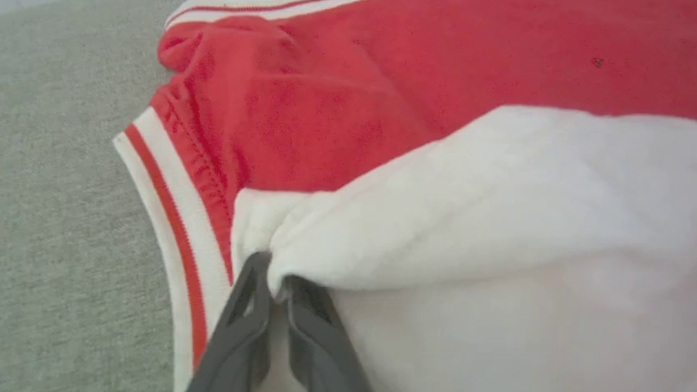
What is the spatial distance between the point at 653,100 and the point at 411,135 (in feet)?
0.279

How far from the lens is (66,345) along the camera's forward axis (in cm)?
9.8

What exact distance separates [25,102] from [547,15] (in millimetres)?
221

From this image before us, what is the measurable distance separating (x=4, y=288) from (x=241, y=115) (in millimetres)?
92

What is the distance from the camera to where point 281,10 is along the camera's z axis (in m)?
0.182

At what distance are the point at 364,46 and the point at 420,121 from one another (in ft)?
0.157

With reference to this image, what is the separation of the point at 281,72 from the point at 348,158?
4.7cm

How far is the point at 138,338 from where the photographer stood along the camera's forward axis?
100 mm

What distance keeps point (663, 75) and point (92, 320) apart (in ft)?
0.667

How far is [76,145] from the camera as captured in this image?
0.139m

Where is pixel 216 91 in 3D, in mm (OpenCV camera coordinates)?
(-49, -39, 144)

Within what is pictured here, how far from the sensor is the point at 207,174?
12.5 centimetres

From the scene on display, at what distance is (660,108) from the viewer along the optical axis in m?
0.144

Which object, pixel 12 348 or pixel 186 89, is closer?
pixel 12 348

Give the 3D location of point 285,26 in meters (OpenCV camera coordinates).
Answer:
(-0.028, -0.074, 0.174)

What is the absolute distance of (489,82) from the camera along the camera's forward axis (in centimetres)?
15.2

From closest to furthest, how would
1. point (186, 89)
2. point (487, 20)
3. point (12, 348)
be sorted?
point (12, 348) < point (186, 89) < point (487, 20)

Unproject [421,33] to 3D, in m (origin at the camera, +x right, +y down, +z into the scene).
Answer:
(0.030, -0.067, 0.171)

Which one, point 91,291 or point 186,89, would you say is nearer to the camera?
point 91,291

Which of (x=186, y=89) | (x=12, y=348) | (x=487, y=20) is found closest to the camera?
(x=12, y=348)

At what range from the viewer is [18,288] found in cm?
10.7

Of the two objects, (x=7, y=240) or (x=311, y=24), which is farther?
(x=311, y=24)

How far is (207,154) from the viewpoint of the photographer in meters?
0.129
